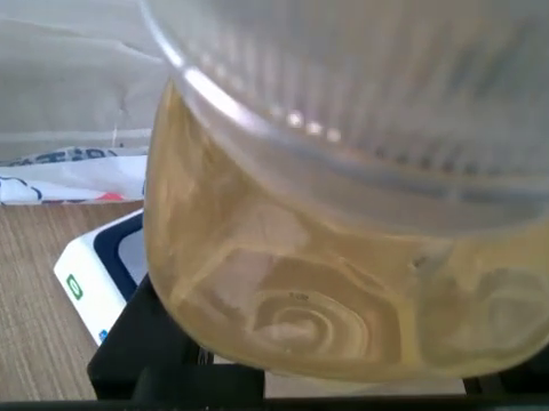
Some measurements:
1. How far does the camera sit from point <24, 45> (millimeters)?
About 348mm.
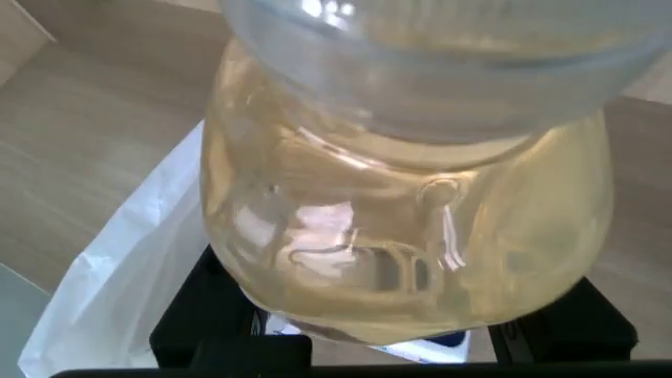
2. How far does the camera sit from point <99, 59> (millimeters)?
About 619mm.
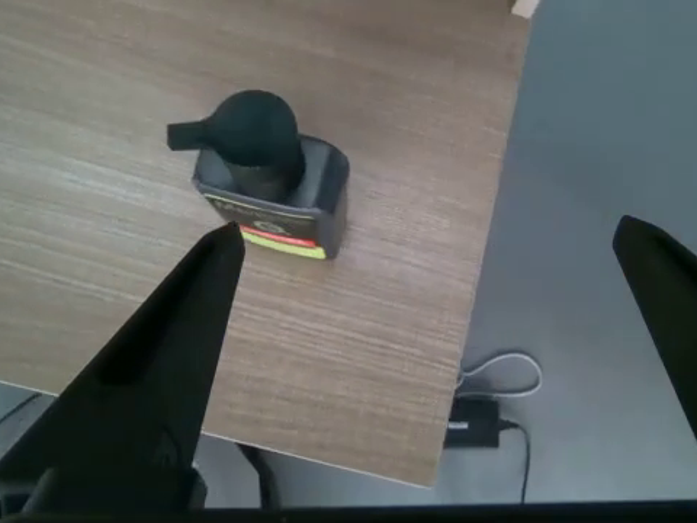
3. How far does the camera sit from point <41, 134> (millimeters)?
About 332mm.
